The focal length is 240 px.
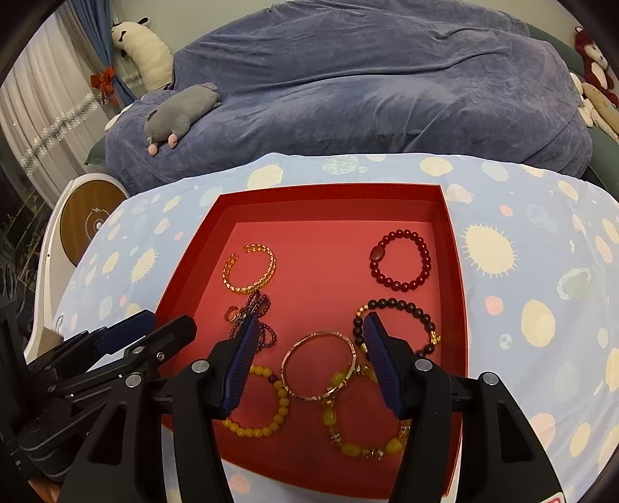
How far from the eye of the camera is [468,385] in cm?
6.6

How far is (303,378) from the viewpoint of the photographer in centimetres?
17.1

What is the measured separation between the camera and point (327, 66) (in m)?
0.80

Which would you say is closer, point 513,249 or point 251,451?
point 251,451

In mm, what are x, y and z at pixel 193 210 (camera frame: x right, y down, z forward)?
(-191, -81, 352)

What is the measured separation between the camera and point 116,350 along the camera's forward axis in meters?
0.12

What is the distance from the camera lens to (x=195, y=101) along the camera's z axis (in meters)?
0.83

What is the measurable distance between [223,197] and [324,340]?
0.643ft

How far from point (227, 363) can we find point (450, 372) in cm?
13.7

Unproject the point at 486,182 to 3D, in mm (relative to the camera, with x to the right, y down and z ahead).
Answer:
(236, -105, 247)

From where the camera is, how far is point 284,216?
0.27 metres

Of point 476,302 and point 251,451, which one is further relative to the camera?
point 476,302

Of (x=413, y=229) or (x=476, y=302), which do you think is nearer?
(x=476, y=302)

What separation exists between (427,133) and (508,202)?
0.50 meters

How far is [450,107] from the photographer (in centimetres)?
53.7

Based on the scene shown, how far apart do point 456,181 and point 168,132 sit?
3.448ft

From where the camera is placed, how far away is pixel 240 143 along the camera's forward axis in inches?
29.26

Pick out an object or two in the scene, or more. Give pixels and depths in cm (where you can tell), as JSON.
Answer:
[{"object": "gold cuff", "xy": [248, 288], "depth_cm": 22.7}, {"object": "thin bangle", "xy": [310, 397]}, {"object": "red box", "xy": [329, 205], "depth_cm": 24.5}, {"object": "yellow bead bracelet", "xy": [282, 402]}, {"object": "chunky yellow bracelet", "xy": [350, 449]}, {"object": "red bead bracelet", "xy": [426, 255]}]
